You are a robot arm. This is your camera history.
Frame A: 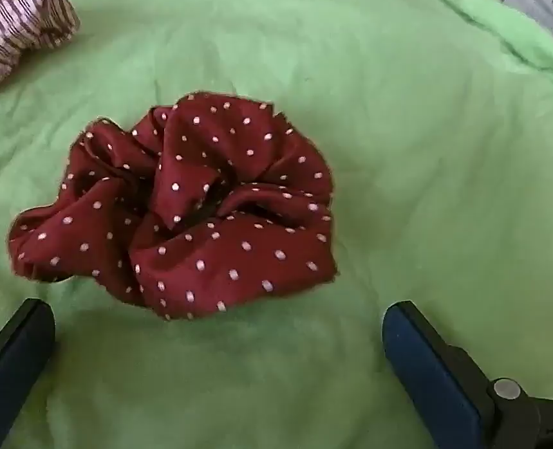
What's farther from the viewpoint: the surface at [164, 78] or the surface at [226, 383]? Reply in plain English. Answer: Ranking the surface at [164, 78] and the surface at [226, 383] by depth, the farther comes out as the surface at [164, 78].
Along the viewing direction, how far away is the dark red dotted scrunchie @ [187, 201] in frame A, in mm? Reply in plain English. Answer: The camera is separated from the dark red dotted scrunchie @ [187, 201] in frame A by 101 millimetres.
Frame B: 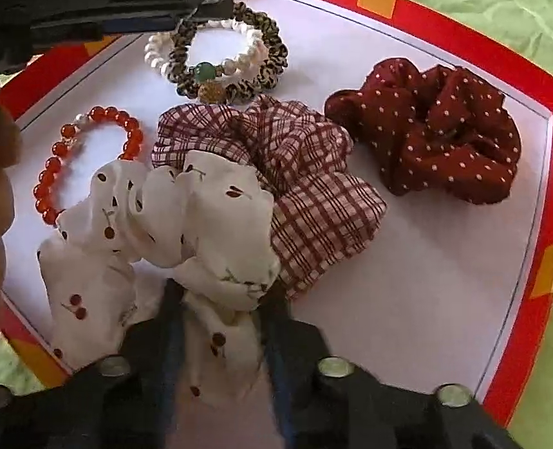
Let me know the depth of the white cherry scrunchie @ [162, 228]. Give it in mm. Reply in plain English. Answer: The white cherry scrunchie @ [162, 228] appears at a camera distance of 118 millimetres.
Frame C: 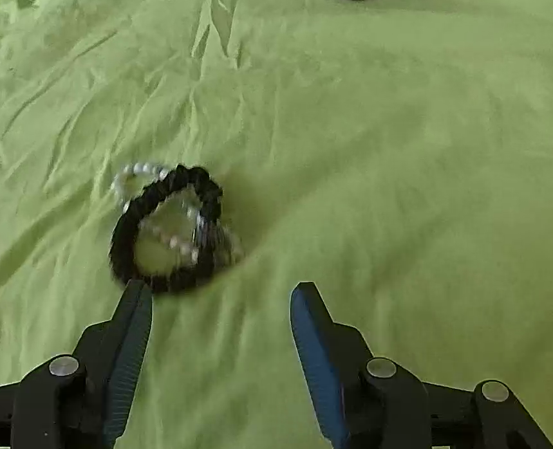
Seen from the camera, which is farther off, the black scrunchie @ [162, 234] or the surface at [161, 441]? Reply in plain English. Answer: In terms of distance to the camera, between the black scrunchie @ [162, 234] and the surface at [161, 441] the larger belongs to the black scrunchie @ [162, 234].
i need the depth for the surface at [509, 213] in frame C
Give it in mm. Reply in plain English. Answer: The depth of the surface at [509, 213] in frame C is 157 millimetres.
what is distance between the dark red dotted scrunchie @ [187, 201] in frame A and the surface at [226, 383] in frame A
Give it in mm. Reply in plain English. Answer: The distance separating the dark red dotted scrunchie @ [187, 201] in frame A and the surface at [226, 383] in frame A is roughly 49 millimetres.
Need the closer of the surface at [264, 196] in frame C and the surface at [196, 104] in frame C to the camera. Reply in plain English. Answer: Out of the surface at [264, 196] in frame C and the surface at [196, 104] in frame C, closest to the camera is the surface at [264, 196] in frame C.
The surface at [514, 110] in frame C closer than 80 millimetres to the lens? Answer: No
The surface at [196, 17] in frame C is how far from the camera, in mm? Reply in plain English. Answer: The distance from the camera to the surface at [196, 17] in frame C is 247 millimetres.
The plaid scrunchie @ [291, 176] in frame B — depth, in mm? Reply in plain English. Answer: The plaid scrunchie @ [291, 176] in frame B sits 138 millimetres from the camera.
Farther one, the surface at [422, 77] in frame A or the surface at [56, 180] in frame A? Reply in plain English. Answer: Seen from the camera, of the surface at [422, 77] in frame A and the surface at [56, 180] in frame A the further one is the surface at [422, 77] in frame A.
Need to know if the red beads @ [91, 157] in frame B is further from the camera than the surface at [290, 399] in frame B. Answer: Yes
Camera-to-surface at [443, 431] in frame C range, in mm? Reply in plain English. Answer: In camera coordinates, the surface at [443, 431] in frame C has a depth of 71 millimetres.
